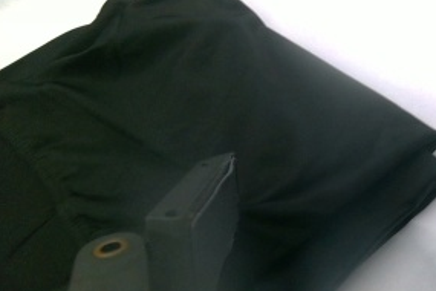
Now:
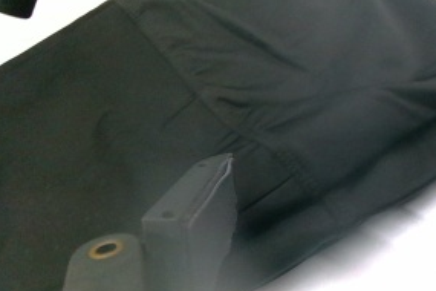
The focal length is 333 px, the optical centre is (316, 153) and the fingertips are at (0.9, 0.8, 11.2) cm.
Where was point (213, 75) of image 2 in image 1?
[79, 181]
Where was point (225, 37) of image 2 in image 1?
[96, 133]
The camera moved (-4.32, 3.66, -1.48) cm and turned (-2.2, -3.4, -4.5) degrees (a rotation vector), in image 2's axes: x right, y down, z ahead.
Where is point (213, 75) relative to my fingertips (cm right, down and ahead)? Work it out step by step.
Same point in image 1: (79, 181)
Lens distortion: small
Without the rotation = (79, 181) rotated by (2.2, 3.4, 4.5) degrees = (107, 150)
Parallax in x = 107 − 213 = -106 px
Pixels from centre = 107 − 316 = -209 px
Depth = (focal length × move right − pixels from centre × move ahead) ÷ parallax = (333 × (-4.32) − (-209) × (-1.48)) ÷ (-106) = (-1438.56 − 309.32) ÷ (-106) = -1747.88 ÷ (-106) = 16.5 cm
Right of the camera = (x − centre x) × depth ÷ focal length = (213 − 316) × 16.5 ÷ 333 = -5.1 cm
Down from the camera = (y − centre y) × depth ÷ focal length = (75 − 153) × 16.5 ÷ 333 = -3.9 cm
From the fingertips = (right, down, depth) − fingertips = (-5.1, -3.9, 16.5) − (0.9, 0.8, 11.2) = (-6.0, -4.7, 5.3) cm
Between the fingers? no
